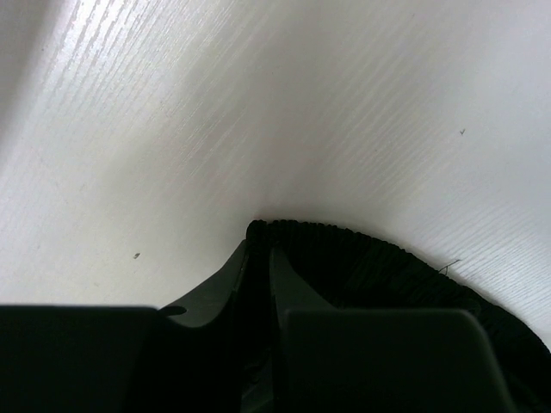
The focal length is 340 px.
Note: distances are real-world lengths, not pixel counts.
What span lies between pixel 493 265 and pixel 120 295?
0.610ft

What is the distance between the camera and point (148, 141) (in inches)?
4.44

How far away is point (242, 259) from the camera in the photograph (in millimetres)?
121

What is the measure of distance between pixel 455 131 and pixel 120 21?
0.11 meters

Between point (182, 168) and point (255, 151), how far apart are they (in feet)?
0.09

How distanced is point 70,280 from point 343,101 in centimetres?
13.7

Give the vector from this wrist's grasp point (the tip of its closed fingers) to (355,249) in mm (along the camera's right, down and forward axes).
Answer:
(42, 1, 1)

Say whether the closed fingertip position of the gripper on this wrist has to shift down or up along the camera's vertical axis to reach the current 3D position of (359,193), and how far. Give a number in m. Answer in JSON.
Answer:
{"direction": "up", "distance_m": 0.024}

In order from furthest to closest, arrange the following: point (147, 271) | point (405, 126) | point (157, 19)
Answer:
point (147, 271) > point (405, 126) > point (157, 19)

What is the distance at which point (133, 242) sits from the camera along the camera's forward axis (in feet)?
0.46

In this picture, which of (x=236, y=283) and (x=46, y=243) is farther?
(x=46, y=243)

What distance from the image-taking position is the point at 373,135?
11.9cm

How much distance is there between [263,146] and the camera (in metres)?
0.12

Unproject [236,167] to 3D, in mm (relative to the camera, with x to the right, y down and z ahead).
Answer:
(-14, -16, 122)

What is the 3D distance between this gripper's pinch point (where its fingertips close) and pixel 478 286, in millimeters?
123

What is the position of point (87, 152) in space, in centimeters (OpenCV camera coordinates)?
(-6.4, -2.0, 11.3)

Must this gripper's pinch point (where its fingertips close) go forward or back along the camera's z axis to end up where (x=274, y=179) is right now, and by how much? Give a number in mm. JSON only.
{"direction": "back", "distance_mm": 23}

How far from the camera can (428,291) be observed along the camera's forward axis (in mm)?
169

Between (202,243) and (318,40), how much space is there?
9.0cm

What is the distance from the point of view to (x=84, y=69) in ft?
0.32

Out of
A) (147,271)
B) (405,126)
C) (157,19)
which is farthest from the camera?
(147,271)

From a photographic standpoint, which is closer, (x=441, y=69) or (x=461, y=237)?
(x=441, y=69)

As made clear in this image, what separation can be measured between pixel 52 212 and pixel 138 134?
49mm

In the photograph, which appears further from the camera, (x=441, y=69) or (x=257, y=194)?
(x=257, y=194)

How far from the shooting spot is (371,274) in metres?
0.16

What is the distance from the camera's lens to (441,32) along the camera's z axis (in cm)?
10.0

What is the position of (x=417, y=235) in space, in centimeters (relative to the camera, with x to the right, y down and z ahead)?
(6.4, 1.1, 15.2)
